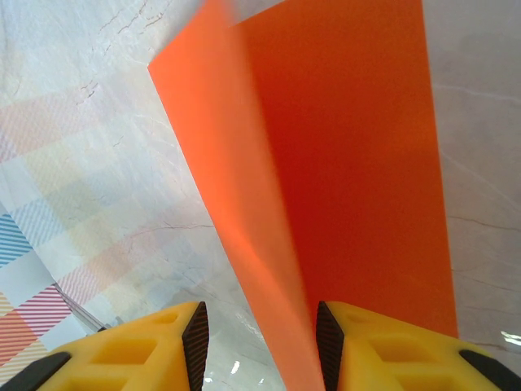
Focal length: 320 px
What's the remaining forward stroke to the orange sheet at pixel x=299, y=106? 2.1 cm
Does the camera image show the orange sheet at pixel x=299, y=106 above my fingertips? yes
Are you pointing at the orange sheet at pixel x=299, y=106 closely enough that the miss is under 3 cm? no
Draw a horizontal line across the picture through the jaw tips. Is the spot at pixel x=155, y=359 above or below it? below
